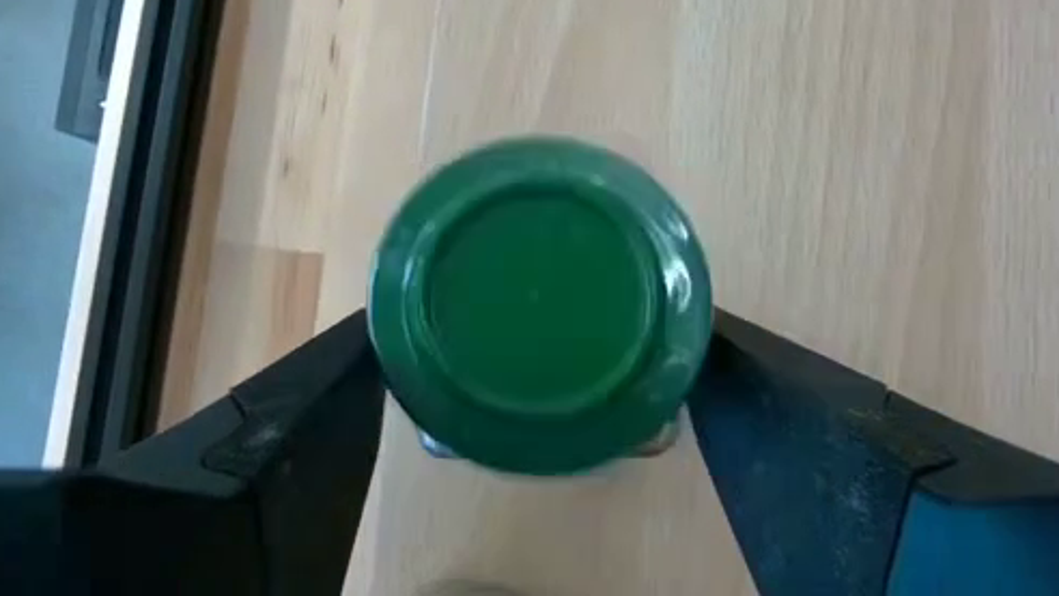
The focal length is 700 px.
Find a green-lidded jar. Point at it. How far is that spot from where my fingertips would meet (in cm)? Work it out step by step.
Where the fingertips would meet: at (538, 336), depth ≈ 11.0 cm
Green-lidded jar: at (543, 293), depth ≈ 8.0 cm
Forward = object depth − fingertip depth = 8.0 − 11.0 = -3.0 cm
Right of the fingertips ≈ -0.2 cm
Down from the fingertips ≈ -1.0 cm
Total distance = √(forward² + right² + down²) = √((-3.0)² + (-0.2)² + (-1.0)²) = 3.2 cm
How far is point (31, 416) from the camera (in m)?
1.088
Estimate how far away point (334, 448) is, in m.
0.076
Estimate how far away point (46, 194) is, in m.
1.132
